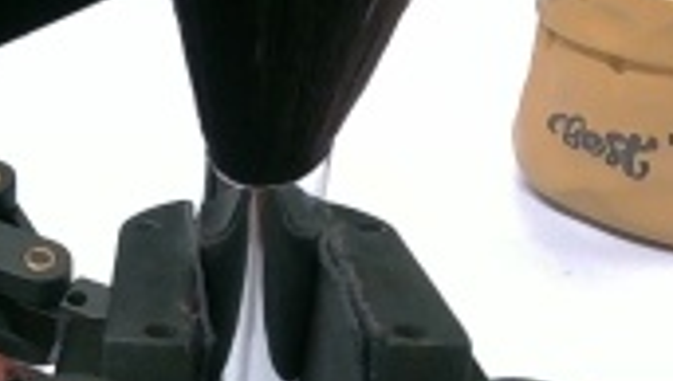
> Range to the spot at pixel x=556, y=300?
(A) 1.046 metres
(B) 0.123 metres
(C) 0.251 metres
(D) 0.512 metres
C
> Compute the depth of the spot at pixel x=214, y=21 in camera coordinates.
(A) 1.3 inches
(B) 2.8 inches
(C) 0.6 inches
B
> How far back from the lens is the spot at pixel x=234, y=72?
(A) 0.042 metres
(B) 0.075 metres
B
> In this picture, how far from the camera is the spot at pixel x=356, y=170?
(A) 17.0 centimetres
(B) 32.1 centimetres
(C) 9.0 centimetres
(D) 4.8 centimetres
B
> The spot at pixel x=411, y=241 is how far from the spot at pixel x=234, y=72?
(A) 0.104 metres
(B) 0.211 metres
B
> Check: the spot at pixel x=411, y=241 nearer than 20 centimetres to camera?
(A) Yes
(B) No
B
